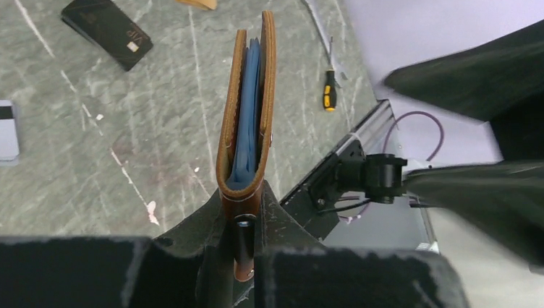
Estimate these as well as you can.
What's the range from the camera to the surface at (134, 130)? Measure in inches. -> 15.1
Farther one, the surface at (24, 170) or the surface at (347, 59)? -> surface at (347, 59)
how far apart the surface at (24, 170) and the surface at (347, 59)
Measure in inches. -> 24.6
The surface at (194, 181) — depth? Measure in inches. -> 17.2
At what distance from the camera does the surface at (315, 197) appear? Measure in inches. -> 23.7
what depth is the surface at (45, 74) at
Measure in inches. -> 12.6
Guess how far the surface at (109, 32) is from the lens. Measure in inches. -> 14.0
